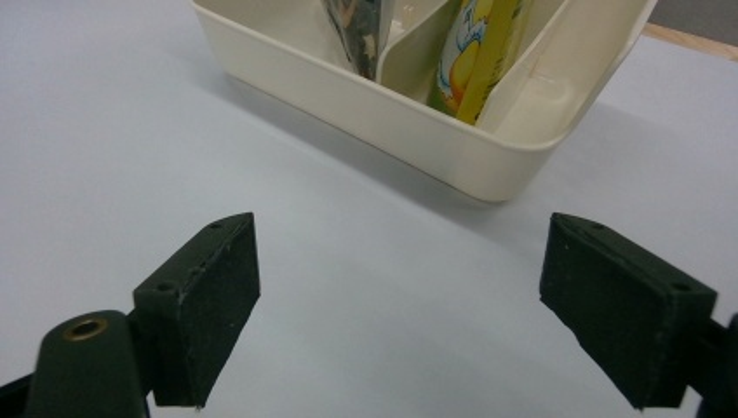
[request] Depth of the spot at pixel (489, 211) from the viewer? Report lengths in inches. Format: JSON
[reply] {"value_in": 7.6}
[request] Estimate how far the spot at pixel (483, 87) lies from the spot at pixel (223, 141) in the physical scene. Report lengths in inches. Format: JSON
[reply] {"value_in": 5.7}
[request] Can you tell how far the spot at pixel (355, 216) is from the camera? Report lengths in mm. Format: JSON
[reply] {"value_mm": 189}
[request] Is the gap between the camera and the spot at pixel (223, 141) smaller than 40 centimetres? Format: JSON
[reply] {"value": true}
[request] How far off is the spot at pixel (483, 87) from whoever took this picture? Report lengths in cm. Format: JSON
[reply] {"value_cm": 16.0}
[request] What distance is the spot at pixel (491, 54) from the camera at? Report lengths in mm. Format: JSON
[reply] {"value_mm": 151}
